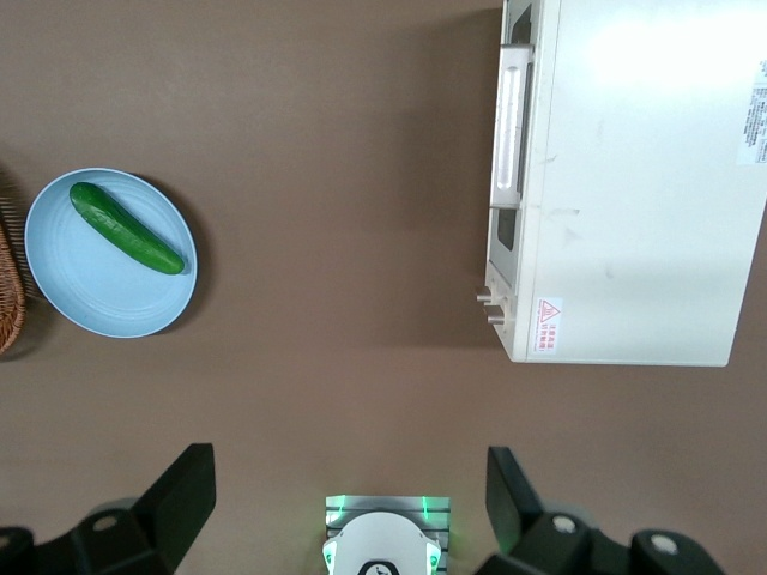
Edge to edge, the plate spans 224 millimetres.
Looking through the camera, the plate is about 626 millimetres away.
